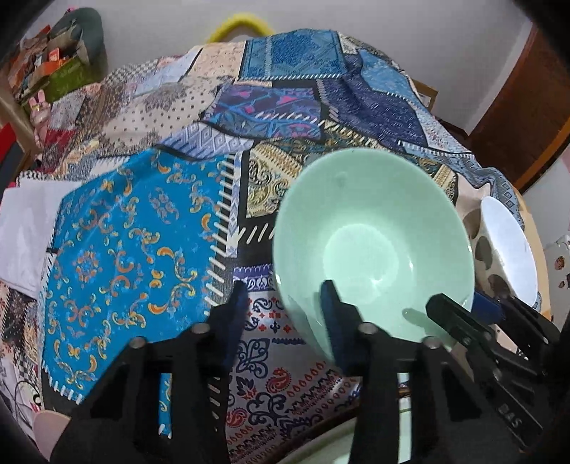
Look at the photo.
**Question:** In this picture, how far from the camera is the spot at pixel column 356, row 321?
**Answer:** Somewhere near 8.1 centimeters.

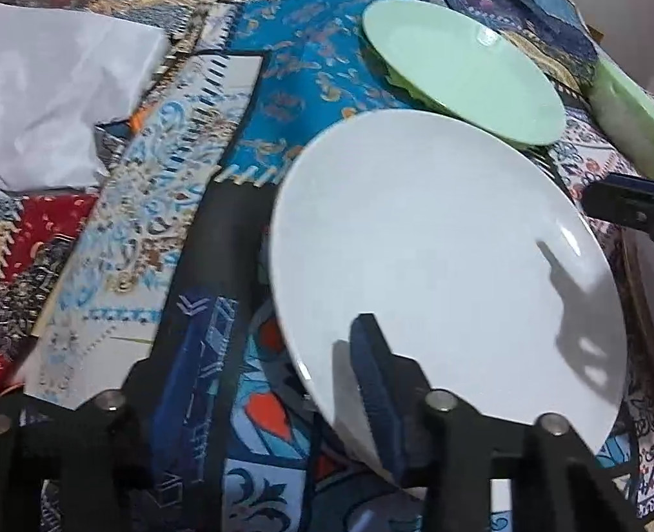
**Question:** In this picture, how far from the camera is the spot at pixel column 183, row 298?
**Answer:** Somewhere near 15.4 centimeters.

